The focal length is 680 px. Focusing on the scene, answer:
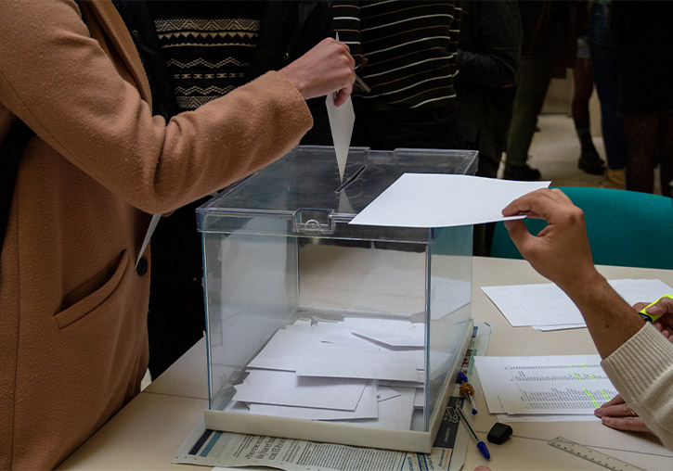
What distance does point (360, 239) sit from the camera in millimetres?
984

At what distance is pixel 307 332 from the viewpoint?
4.01ft

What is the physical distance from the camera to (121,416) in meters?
1.09

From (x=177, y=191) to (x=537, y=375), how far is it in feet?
2.39

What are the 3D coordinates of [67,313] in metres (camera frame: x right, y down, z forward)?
(-0.35, 0.10, 0.88)

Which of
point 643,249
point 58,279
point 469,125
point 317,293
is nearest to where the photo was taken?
point 58,279

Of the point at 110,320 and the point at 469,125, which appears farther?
the point at 469,125

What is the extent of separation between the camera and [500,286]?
1609mm

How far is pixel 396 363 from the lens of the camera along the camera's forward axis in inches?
42.9

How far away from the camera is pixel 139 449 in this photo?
1005mm

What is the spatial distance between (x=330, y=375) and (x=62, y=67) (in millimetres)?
603

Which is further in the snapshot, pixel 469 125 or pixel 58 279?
pixel 469 125

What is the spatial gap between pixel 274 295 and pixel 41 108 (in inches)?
24.1

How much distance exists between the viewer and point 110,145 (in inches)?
29.2

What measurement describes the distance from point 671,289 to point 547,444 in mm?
743

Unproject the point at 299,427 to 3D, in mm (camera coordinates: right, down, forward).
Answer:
(-56, 289, 1014)

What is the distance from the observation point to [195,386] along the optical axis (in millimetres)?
1188

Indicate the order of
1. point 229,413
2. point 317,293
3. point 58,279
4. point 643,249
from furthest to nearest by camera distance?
1. point 643,249
2. point 317,293
3. point 229,413
4. point 58,279

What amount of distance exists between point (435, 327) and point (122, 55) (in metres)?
0.59

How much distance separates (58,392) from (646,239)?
1.55m

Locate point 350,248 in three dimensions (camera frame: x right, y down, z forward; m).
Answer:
(0.02, 0.02, 1.07)

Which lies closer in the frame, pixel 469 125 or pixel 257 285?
pixel 257 285

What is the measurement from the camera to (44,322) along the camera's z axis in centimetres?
86
